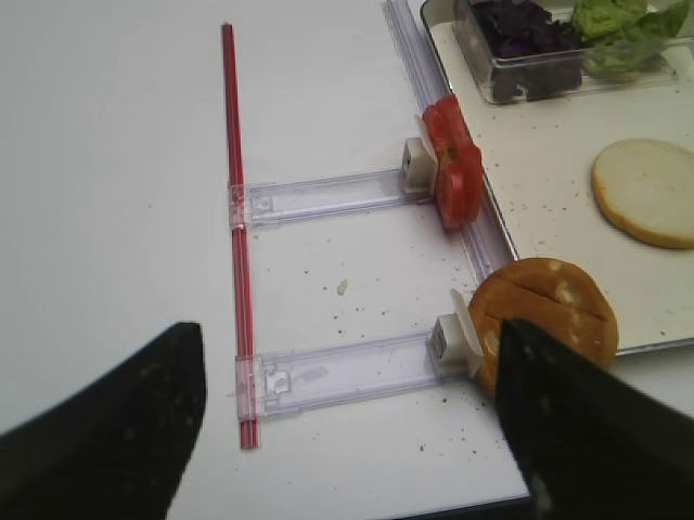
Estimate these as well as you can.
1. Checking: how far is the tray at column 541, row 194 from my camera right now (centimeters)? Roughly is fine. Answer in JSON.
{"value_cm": 40}
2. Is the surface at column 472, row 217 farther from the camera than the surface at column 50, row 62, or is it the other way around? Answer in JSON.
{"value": "surface at column 50, row 62"}
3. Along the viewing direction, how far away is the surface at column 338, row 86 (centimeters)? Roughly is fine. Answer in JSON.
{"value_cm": 47}
